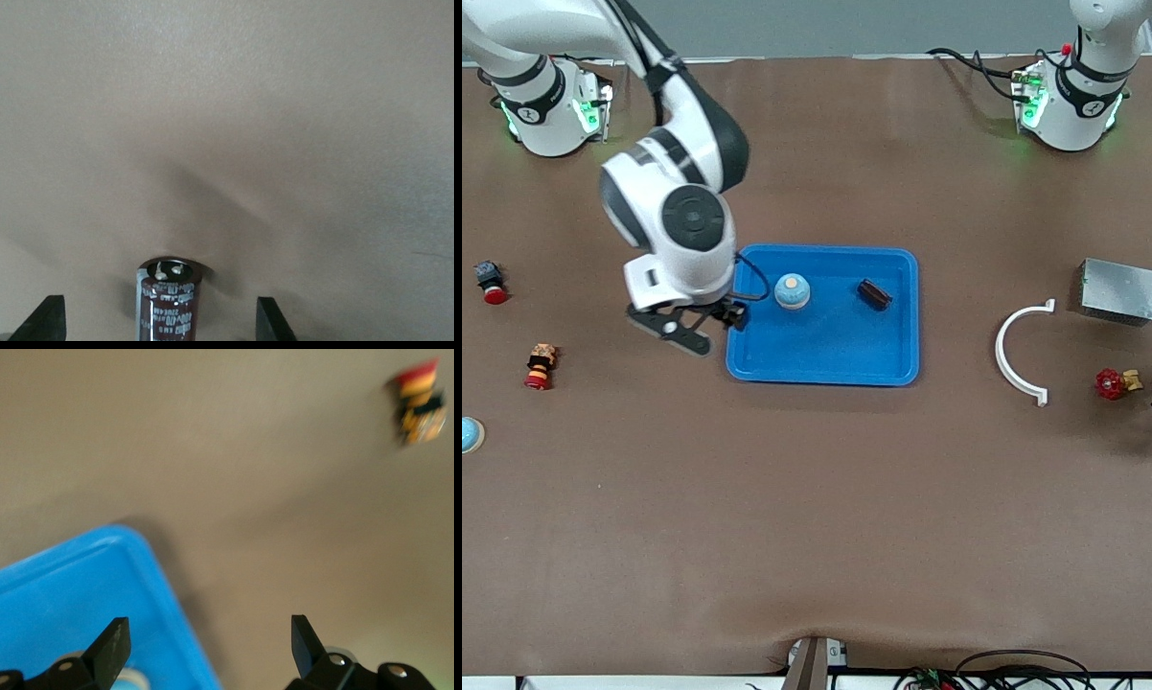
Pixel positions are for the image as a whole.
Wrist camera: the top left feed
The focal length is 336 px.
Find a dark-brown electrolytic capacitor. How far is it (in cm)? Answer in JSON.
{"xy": [168, 319], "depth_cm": 14.5}
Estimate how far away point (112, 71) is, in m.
0.15
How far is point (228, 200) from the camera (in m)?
0.15
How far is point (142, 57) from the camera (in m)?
0.15
